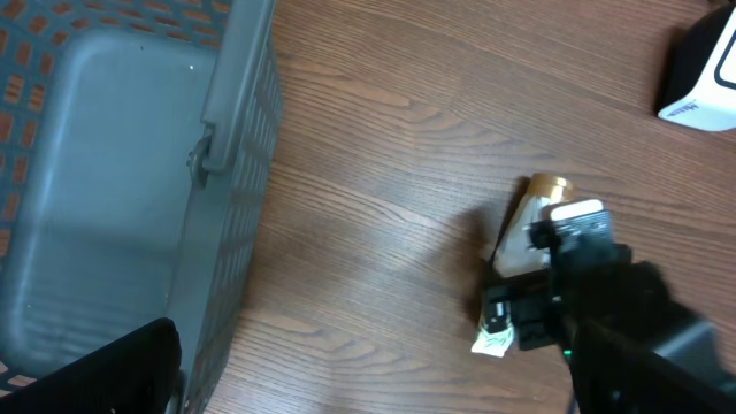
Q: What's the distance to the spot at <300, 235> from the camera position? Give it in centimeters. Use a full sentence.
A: Seen from the camera, the spot at <300, 235> lies at a depth of 42.6cm.
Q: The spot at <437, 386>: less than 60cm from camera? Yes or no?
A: Yes
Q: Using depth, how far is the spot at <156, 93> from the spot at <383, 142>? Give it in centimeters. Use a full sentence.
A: The 3D distance between the spot at <156, 93> and the spot at <383, 142> comes to 25.5cm.
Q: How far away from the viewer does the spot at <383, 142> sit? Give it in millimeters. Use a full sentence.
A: The spot at <383, 142> is at a depth of 436mm.
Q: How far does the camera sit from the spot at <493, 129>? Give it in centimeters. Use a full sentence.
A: The camera is separated from the spot at <493, 129> by 44.5cm.
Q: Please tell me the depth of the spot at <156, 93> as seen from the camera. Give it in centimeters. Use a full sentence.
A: The spot at <156, 93> lies at roughly 40.6cm from the camera.
